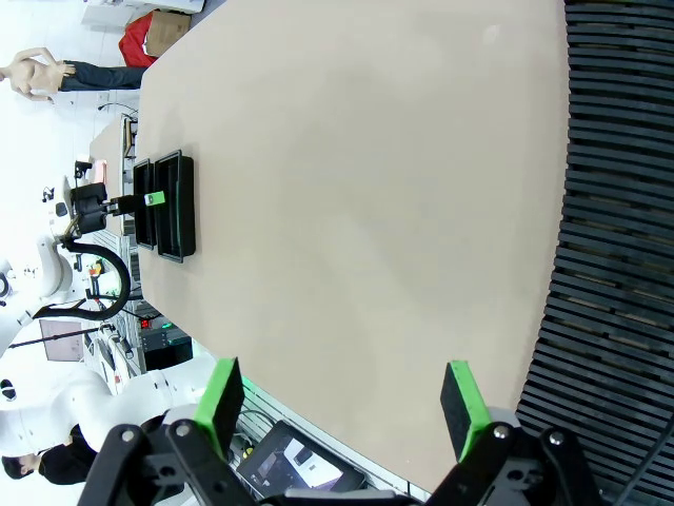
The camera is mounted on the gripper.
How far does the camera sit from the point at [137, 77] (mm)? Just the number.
2615
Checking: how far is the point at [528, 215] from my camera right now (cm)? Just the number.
23.8
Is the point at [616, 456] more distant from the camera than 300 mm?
nope
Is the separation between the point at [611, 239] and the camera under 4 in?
nope
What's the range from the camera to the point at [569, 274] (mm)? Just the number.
204
